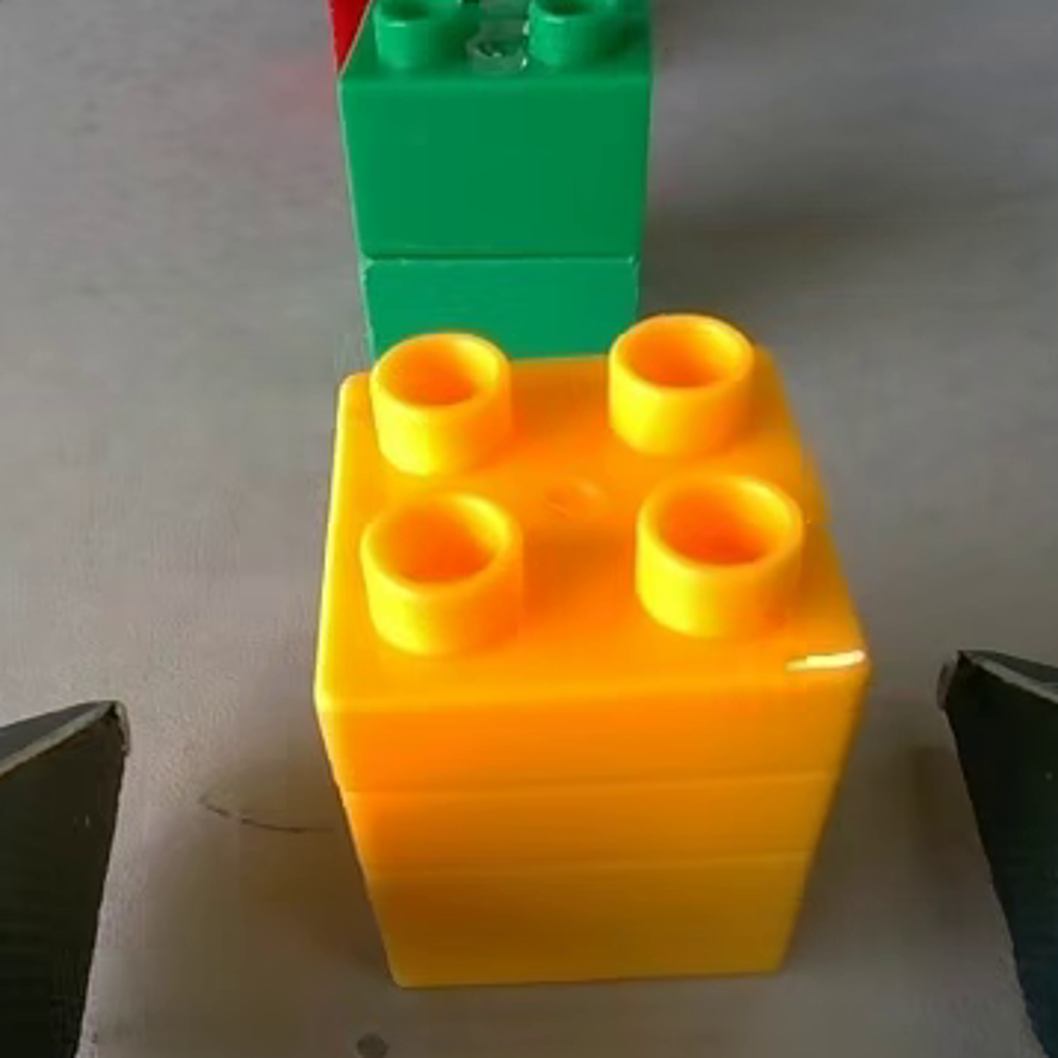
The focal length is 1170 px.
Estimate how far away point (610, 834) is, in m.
0.080
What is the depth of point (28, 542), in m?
0.129
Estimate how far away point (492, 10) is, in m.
0.123
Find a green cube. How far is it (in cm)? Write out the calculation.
Location: (497, 110)
Opposite edges: (341, 112), (648, 108)
Span in the image = √((648 − 341)² + (112 − 108)²) = 307 px
Actual span ≈ 3.1 cm
Depth = focal length × actual span / span in the image = 1170 × 3.1 / 307 = 11.8 cm
